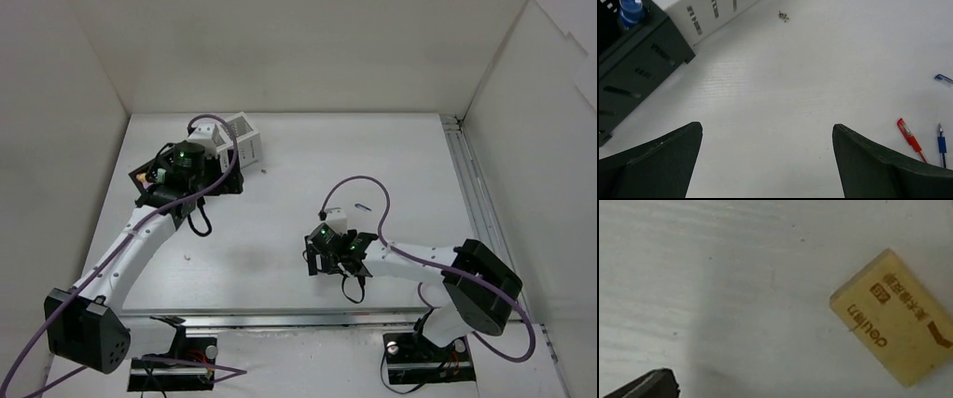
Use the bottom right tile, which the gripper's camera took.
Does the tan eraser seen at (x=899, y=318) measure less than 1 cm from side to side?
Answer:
no
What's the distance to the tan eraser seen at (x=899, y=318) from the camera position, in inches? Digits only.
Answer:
5.5
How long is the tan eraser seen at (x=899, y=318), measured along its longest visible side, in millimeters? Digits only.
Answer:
34
